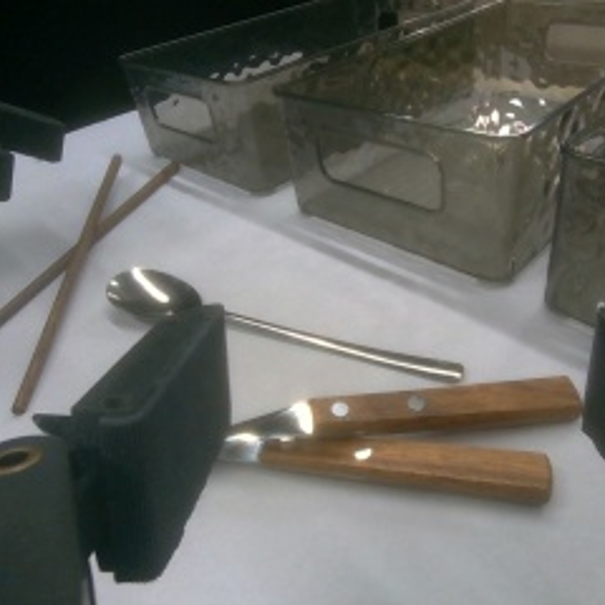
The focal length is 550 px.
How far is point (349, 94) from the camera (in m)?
0.348
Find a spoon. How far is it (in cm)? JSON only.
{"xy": [147, 293], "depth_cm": 27.6}
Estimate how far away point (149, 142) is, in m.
0.443
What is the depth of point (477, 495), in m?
0.182
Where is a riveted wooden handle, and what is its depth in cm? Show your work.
Location: (490, 472)
Endpoints: (263, 451), (549, 479)
Apparent size = sqrt((549 - 263)^2 + (479 - 451)^2) = 287 px
Real size: about 9.5 cm
Depth = focal length * real size / apparent size = 550 * 9.5 / 287 = 18.2 cm
